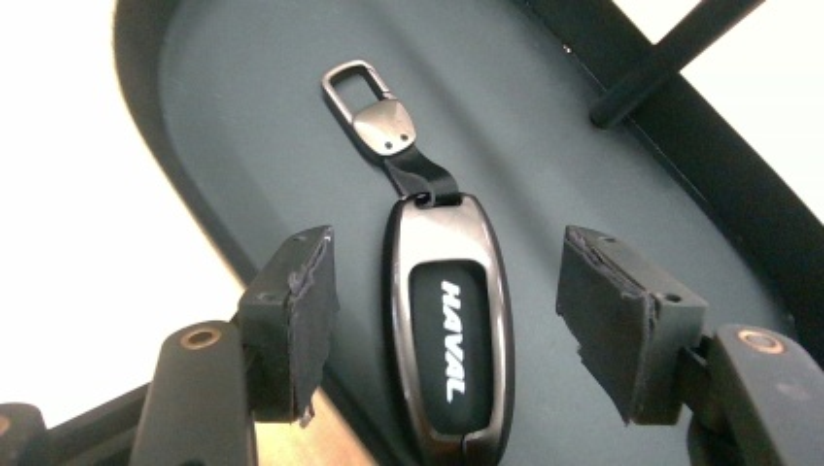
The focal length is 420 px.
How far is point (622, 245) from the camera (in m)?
0.088
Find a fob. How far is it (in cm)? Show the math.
Location: (449, 313)
Edge pixels: (387, 272), (496, 243)
Size in pixels = sqrt((496 - 387)^2 + (272 - 243)^2) = 113 px
True size: about 3.6 cm
Depth = focal length * true size / size in pixels = 420 * 3.6 / 113 = 13.4 cm
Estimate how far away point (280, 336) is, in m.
0.068
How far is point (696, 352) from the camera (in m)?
0.068
